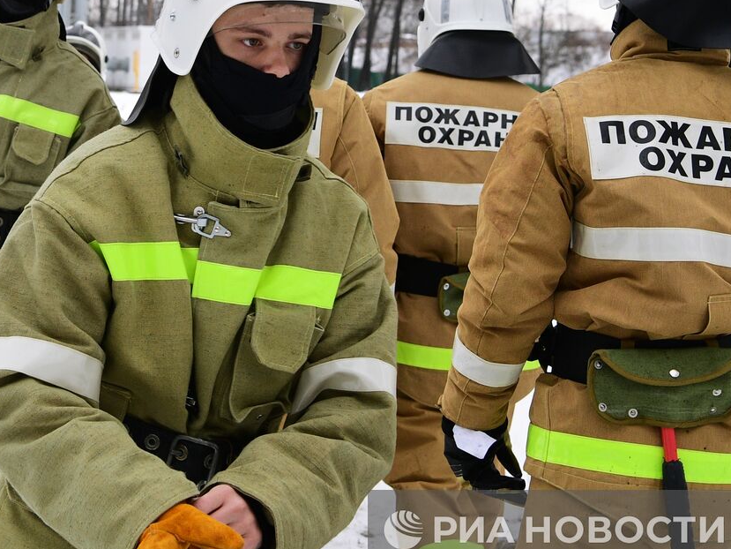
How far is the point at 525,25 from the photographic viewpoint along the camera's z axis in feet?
131

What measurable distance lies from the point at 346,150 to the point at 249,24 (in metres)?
1.66

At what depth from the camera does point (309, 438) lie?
6.74 ft

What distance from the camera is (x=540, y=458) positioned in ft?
8.67

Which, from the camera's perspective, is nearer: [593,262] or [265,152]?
[265,152]

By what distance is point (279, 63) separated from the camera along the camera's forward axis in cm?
221

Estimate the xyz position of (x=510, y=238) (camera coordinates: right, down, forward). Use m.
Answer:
(0.34, -0.08, 2.59)

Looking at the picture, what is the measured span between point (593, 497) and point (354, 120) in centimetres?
179

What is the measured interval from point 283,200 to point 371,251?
9.6 inches

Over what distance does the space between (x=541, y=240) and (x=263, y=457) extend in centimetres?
94

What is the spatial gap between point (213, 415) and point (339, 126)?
187 centimetres

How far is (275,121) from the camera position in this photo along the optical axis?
7.22 ft

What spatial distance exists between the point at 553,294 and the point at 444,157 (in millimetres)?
1504

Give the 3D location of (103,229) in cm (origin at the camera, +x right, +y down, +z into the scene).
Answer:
(-47, -8, 197)

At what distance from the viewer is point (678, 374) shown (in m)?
2.50

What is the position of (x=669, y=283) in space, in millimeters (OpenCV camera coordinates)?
(692, 21, 2485)

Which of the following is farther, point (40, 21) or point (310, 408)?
point (40, 21)

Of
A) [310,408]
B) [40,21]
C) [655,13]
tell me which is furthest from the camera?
[40,21]

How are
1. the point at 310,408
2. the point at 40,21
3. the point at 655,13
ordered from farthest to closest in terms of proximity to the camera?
the point at 40,21 → the point at 655,13 → the point at 310,408

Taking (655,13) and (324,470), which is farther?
(655,13)

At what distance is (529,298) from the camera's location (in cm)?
261

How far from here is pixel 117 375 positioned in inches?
81.2

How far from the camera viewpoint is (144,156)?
6.88ft
